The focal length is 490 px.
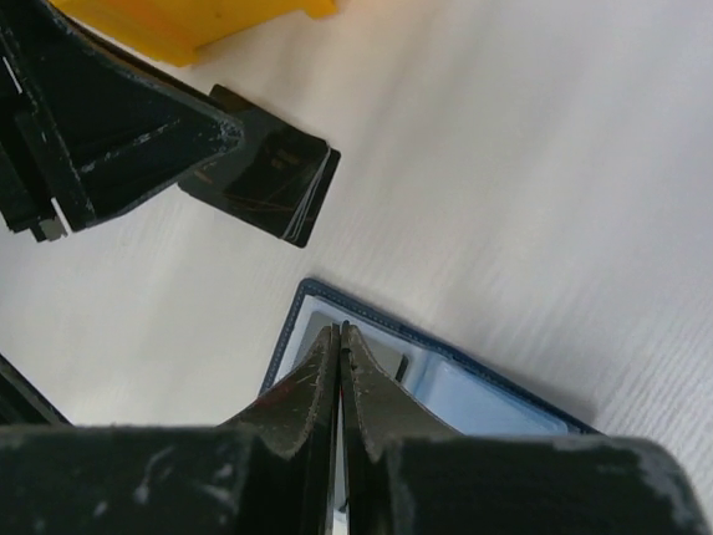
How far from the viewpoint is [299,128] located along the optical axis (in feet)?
0.846

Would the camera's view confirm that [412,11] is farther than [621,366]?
Yes

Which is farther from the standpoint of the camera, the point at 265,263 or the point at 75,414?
the point at 75,414

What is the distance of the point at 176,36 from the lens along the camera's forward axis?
0.264 m

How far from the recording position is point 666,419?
7.53 inches

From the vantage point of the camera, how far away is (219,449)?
33mm

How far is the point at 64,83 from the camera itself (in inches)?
6.49

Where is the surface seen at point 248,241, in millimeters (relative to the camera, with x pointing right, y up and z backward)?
(-60, 14, -268)

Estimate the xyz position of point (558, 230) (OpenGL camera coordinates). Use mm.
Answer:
(86, 16, -209)

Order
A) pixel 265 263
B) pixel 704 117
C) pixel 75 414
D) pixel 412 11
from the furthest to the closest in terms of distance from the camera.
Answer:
pixel 75 414 > pixel 265 263 > pixel 412 11 > pixel 704 117

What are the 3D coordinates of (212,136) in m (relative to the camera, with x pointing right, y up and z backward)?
(-0.064, 0.058, -0.216)

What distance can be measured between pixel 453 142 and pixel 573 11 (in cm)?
7.3

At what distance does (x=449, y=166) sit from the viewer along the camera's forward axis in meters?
0.227

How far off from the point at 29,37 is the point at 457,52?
17.0 centimetres

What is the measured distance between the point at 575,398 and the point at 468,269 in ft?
0.232

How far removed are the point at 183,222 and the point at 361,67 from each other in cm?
13.4

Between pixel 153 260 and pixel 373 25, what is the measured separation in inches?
7.22

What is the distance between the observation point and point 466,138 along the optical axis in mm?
224

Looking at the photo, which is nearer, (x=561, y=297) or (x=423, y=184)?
(x=561, y=297)

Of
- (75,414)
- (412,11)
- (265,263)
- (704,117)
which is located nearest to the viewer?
(704,117)

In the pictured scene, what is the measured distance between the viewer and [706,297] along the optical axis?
0.187 meters

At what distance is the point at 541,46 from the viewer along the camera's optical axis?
213mm

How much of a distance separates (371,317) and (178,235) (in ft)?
0.431
